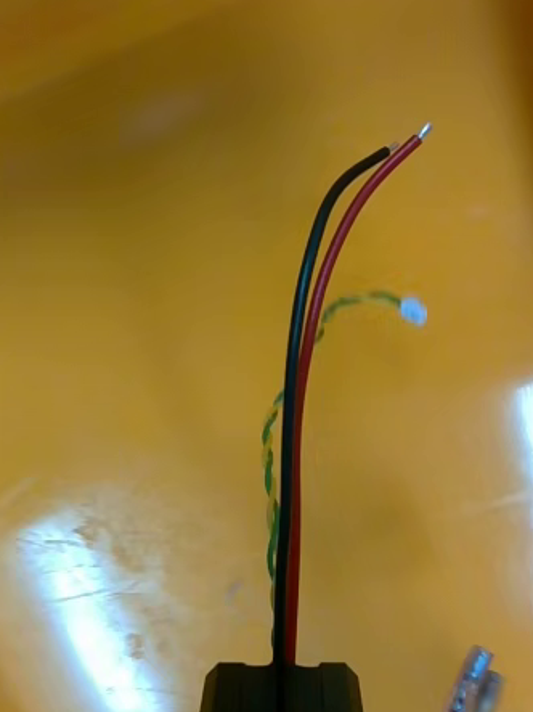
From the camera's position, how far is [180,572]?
0.20 m

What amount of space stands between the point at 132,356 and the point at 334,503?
0.07m

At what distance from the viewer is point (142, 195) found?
170 millimetres

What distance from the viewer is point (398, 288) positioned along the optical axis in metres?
0.17

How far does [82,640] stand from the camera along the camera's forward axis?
0.720ft

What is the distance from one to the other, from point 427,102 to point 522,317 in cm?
6.0

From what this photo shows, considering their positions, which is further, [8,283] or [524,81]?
[8,283]

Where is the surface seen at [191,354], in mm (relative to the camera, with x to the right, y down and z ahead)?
(-21, 0, 181)

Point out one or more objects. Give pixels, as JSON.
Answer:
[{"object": "red-and-black cable", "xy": [301, 392]}, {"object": "green-yellow twisted wire", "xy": [270, 465]}]

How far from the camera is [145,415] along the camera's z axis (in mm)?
189

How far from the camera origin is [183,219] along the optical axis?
6.70 inches

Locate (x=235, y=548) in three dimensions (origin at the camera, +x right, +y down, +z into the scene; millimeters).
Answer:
(-10, 61, 199)

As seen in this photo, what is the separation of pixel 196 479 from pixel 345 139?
0.349 feet

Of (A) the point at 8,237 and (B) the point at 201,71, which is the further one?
(A) the point at 8,237

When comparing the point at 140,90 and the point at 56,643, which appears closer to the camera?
the point at 140,90

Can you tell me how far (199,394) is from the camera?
0.606 feet

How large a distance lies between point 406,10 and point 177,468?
137 mm

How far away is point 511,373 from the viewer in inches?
6.67
